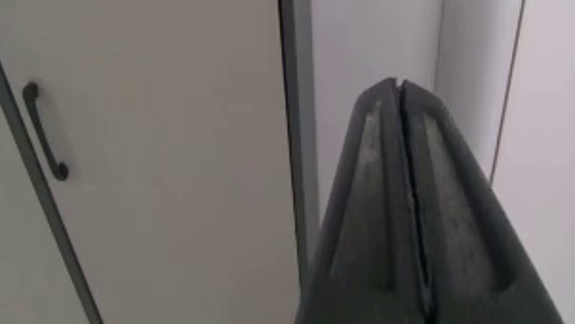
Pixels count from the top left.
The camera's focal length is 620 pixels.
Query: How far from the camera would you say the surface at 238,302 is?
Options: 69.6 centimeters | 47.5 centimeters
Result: 69.6 centimeters
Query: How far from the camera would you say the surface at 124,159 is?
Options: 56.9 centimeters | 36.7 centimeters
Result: 56.9 centimeters
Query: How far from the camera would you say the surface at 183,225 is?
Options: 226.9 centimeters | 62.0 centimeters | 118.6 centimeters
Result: 62.0 centimeters
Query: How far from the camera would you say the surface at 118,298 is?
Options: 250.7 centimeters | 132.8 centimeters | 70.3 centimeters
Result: 70.3 centimeters
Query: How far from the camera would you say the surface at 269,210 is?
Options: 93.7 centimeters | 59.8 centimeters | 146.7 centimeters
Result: 59.8 centimeters
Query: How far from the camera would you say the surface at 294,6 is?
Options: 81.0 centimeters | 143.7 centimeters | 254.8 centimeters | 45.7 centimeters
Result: 45.7 centimeters
